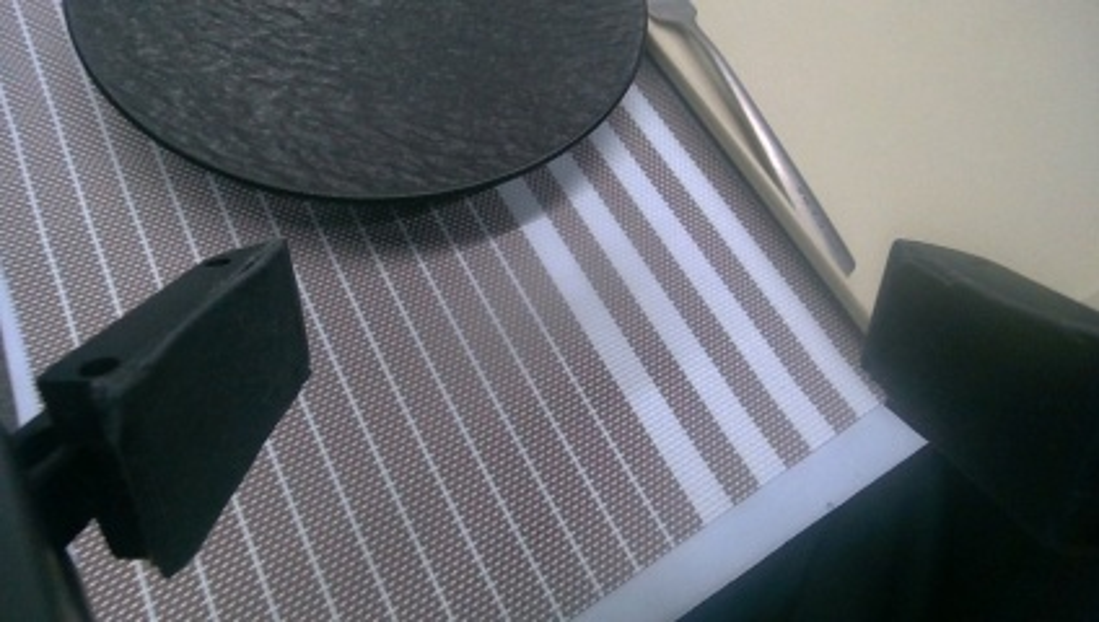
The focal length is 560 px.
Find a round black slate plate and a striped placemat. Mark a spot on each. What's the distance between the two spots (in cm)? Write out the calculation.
Round black slate plate: pixel (361, 99), depth ≈ 20.4 cm
Striped placemat: pixel (584, 338), depth ≈ 19.0 cm
Gap across the image ≈ 11.8 cm
Depth gap = 20.4 - 19.0 = 1.4 cm
Straight-line distance = √(gap across the image² + depth gap²) = √(11.8² + 1.4²) = 11.9 cm
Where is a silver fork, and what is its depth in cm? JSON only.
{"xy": [781, 161], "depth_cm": 22.5}
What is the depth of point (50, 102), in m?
0.19
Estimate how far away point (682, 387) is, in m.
0.19
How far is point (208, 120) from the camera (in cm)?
18.4
